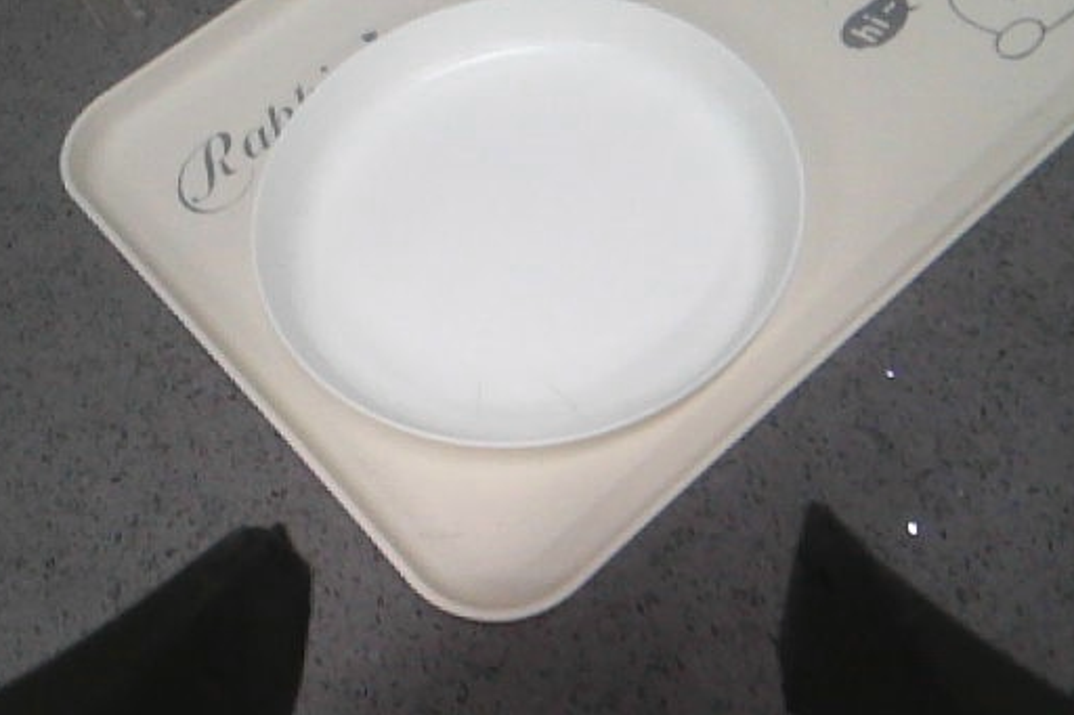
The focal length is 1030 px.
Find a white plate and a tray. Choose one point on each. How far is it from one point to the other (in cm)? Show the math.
White plate: at (527, 214), depth: about 36.0 cm
Tray: at (932, 49), depth: about 37.5 cm
Gap in the image plane: about 15.9 cm
Depth gap = 37.5 - 36.0 = 1.5 cm
Straight-line distance = sqrt(gap in the image plane^2 + depth gap^2) = sqrt(15.9^2 + 1.5^2) = 16.0 cm
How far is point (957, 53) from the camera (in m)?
0.373
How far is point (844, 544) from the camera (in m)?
0.105
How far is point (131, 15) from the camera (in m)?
0.430
